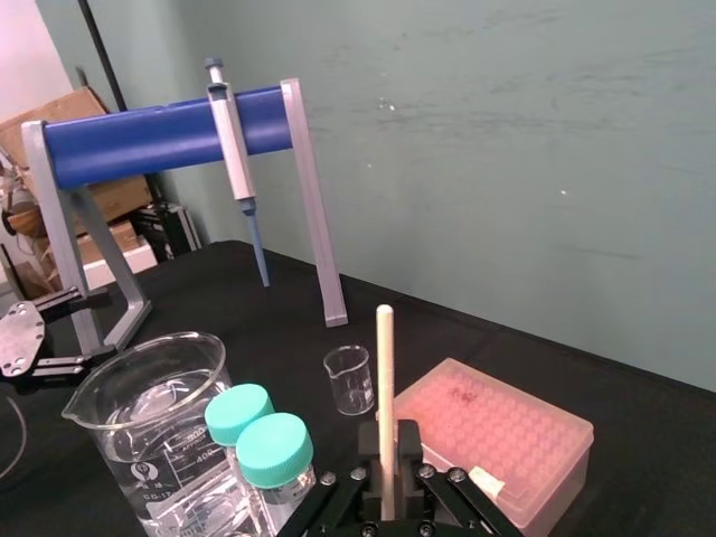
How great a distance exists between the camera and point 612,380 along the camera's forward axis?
375mm

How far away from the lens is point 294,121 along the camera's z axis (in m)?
0.478

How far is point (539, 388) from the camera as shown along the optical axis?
0.381m

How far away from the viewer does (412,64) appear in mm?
740

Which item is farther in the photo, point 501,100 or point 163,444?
point 501,100

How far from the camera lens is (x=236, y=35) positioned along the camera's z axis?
1.053 meters

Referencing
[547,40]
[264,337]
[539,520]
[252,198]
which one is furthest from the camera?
[547,40]

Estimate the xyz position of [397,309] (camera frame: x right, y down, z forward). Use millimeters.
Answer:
(43, 41, 543)

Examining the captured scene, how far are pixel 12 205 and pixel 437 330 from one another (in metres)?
2.018

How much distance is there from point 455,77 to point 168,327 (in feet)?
1.876

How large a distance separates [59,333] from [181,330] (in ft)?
0.650

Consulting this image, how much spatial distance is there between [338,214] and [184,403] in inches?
33.20

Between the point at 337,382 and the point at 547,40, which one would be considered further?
the point at 547,40

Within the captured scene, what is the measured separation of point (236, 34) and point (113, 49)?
878 millimetres

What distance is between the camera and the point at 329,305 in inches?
20.51

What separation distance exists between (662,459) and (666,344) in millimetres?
407

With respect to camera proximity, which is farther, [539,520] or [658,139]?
[658,139]

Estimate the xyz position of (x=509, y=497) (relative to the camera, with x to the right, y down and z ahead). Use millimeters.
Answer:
(80, 120, 237)

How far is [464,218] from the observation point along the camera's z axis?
0.800 metres

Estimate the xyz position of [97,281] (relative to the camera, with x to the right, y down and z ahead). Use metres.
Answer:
(-0.956, 0.020, 1.581)

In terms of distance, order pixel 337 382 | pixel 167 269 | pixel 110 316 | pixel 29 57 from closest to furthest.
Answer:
pixel 337 382 < pixel 110 316 < pixel 167 269 < pixel 29 57

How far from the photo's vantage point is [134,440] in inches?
9.60

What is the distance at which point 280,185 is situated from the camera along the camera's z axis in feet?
3.952
